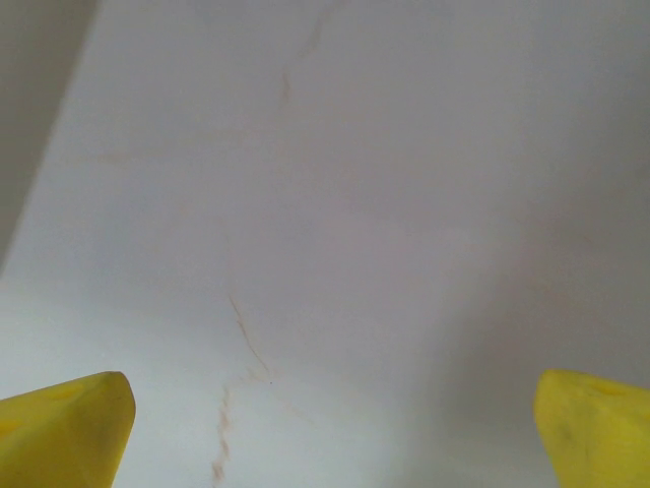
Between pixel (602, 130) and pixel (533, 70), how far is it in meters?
roughly 0.045 m
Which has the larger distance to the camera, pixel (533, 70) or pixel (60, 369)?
pixel (60, 369)
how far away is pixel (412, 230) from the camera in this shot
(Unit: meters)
roughly 0.201 m
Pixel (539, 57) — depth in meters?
roughly 0.202 m
